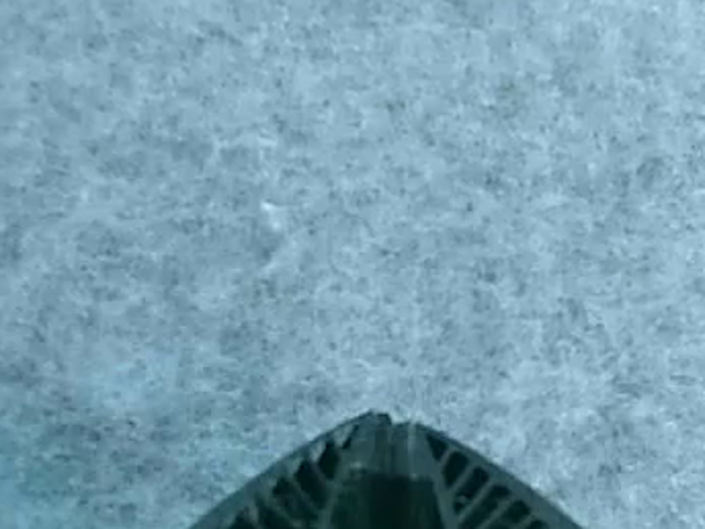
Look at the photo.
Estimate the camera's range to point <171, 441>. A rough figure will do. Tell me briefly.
149 mm.
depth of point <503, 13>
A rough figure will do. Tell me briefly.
I'd say 174 mm.
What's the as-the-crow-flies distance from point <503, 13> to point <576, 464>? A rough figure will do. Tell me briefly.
Just about 85 mm.
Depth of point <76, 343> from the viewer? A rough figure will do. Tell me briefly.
About 151 mm from the camera.
